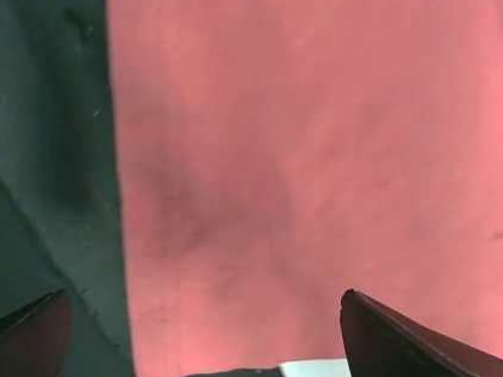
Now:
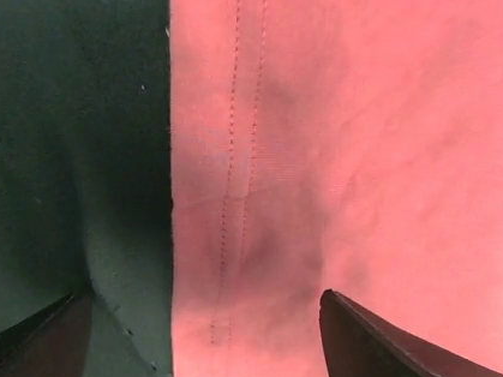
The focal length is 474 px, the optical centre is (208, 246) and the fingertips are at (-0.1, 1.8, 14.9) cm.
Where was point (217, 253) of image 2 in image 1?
[160, 243]
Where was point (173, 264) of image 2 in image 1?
[124, 251]
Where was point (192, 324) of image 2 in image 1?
[145, 304]
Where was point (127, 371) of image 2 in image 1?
[95, 349]
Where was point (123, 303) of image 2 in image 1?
[89, 286]
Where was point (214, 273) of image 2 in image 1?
[159, 259]
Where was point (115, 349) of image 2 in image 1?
[84, 329]
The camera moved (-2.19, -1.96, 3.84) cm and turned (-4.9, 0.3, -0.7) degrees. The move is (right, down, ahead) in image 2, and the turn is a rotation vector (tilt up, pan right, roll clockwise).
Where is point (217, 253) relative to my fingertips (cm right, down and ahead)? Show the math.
Same point in image 1: (160, 243)
Lens distortion: small
With the camera's turn undone = (160, 243) rotated by (4.9, -0.3, 0.7) degrees = (158, 202)
Disparity in x = 158 - 217 = -59 px
Pixels from centre = 158 - 208 = -50 px
Depth = (focal length * move right - pixels from centre * move ahead) / disparity = (474 * (-2.19) - (-50) * 3.84) / (-59) = (-1038.06 - (-192)) / (-59) = -846.06 / (-59) = 14.3 cm
Right of the camera = (x - centre x) * depth / focal length = (217 - 208) * 14.3 / 474 = 0.3 cm
Down from the camera = (y - centre y) * depth / focal length = (253 - 246) * 14.3 / 474 = 0.2 cm
Offset = (right, down, depth) - fingertips = (0.3, 0.2, 14.3) - (-0.1, 1.8, 14.9) = (0.4, -1.6, -0.6) cm
Between the fingers? maybe
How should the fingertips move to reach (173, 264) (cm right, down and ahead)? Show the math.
Same point in image 1: (124, 251)
Lens distortion: small
With the camera's turn undone = (124, 251) rotated by (4.9, -0.3, 0.7) degrees = (121, 209)
Disparity in y = 209 - 264 = -55 px
Pixels from centre = 209 - 246 = -37 px
Depth = (focal length * move down - pixels from centre * move ahead) / disparity = (474 * (-1.96) - (-37) * 3.84) / (-55) = (-929.04 - (-142.08)) / (-55) = -786.96 / (-55) = 14.3 cm
Right of the camera = (x - centre x) * depth / focal length = (173 - 208) * 14.3 / 474 = -1.1 cm
Down from the camera = (y - centre y) * depth / focal length = (264 - 246) * 14.3 / 474 = 0.5 cm
Offset = (right, down, depth) - fingertips = (-1.1, 0.5, 14.3) - (-0.1, 1.8, 14.9) = (-1.0, -1.3, -0.6) cm
Between the fingers? maybe
